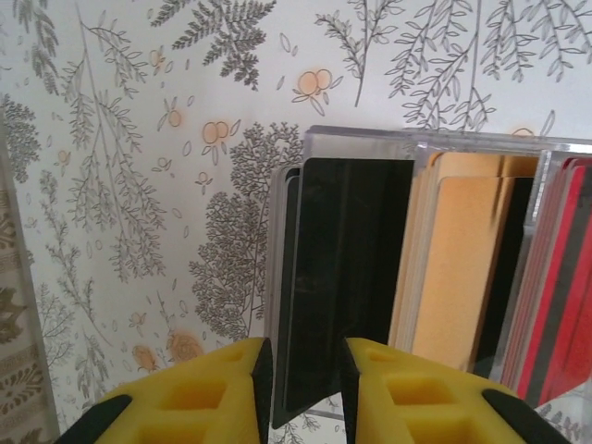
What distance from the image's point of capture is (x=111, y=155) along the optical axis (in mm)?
223

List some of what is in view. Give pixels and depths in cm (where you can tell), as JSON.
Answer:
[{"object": "dark credit card", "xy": [356, 268], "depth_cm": 11.5}, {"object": "clear box", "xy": [444, 139]}]

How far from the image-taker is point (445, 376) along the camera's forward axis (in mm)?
68

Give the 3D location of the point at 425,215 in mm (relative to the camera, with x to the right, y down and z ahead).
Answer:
(36, -2, 102)

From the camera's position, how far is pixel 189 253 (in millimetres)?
217

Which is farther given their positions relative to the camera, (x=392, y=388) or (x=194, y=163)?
(x=194, y=163)

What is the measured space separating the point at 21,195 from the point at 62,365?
139mm

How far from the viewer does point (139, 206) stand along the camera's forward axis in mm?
223

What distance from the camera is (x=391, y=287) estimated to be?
12.2 cm

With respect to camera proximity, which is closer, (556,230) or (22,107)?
(556,230)

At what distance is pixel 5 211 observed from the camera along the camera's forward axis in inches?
11.13

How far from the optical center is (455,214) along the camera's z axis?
0.347 feet

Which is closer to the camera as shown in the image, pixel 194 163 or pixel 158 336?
pixel 194 163

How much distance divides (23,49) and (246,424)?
10.94 inches

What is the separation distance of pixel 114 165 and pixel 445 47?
0.20 m

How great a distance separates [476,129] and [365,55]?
0.06 m

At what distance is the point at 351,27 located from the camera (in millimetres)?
157

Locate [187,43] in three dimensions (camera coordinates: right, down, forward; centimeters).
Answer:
(-5.9, -9.4, 18.8)
